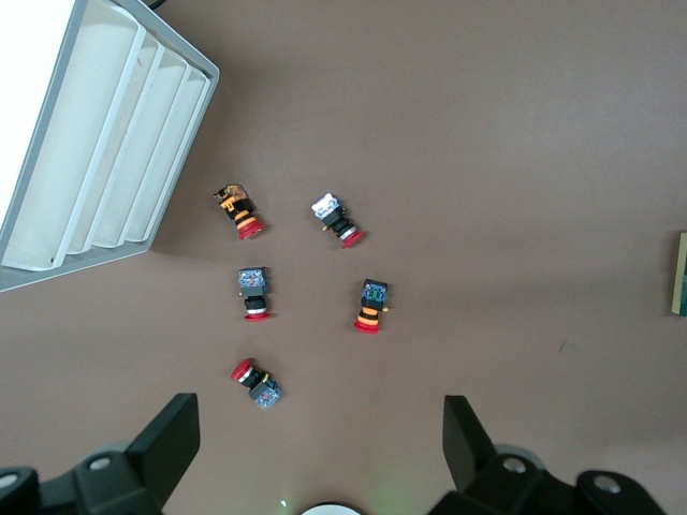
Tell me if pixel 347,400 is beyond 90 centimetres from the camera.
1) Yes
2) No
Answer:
2)
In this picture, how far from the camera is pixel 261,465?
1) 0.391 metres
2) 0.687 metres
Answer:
2)
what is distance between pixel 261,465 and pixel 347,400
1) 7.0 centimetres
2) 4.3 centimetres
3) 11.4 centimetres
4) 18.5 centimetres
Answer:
4)
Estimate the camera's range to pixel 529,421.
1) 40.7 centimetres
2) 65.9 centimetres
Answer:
2)
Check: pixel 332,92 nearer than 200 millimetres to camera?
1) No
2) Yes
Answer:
1)
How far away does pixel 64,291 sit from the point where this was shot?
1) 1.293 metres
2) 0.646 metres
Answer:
2)
